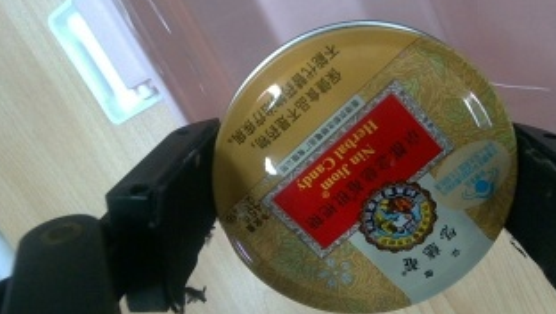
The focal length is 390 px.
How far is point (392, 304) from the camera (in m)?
0.09
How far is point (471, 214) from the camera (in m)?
0.09
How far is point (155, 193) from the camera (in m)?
0.07
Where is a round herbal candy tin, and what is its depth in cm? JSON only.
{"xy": [364, 166], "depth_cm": 8.1}
